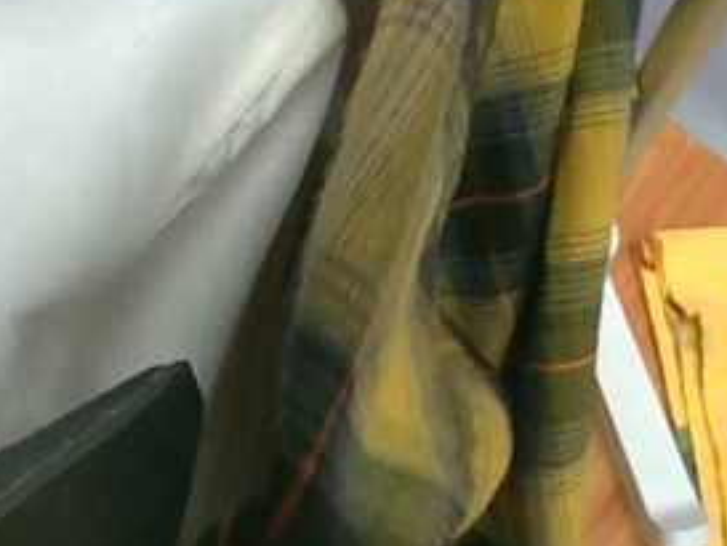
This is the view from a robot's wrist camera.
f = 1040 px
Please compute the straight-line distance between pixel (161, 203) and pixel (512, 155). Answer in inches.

8.4

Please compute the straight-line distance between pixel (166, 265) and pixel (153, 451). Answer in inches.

2.0

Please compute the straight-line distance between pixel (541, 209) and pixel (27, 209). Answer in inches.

9.8

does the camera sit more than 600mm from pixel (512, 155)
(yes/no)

No.

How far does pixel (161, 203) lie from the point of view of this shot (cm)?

16.7

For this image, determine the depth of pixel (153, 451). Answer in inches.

5.2

